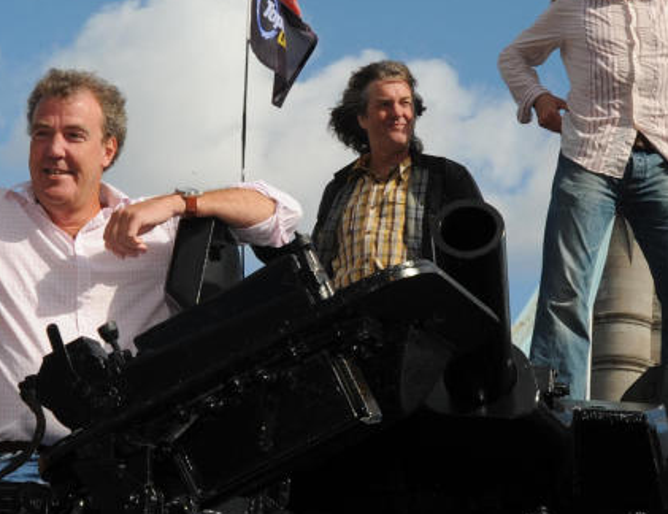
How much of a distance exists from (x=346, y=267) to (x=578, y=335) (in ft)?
4.20

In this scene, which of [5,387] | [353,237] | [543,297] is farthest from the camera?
[543,297]

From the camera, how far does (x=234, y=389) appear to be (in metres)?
3.23

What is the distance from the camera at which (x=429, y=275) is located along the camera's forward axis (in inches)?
121

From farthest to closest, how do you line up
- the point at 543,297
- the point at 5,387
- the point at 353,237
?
the point at 543,297 > the point at 353,237 > the point at 5,387

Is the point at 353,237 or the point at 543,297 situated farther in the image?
the point at 543,297

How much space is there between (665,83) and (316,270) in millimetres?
3125

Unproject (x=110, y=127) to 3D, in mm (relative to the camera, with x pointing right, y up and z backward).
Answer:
(-581, 339, -4172)

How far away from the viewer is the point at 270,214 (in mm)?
4119

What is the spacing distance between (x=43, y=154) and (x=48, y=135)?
5 cm

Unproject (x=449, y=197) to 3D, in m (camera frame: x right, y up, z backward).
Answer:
(0.36, 0.18, -4.89)

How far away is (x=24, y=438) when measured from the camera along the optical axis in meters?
3.88

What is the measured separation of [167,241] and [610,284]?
30474 millimetres

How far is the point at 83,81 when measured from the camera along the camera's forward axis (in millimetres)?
4098

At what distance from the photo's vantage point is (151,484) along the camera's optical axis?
3.26 m

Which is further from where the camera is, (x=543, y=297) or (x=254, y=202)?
(x=543, y=297)

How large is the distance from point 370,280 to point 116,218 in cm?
102

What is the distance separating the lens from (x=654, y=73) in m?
5.94

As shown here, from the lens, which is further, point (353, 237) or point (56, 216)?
point (353, 237)

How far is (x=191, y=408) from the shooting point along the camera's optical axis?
3.22 metres

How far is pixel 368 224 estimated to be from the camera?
4.91 m

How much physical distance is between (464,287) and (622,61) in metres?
2.97

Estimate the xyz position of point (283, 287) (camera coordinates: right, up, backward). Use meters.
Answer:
(-0.10, -0.06, -3.19)
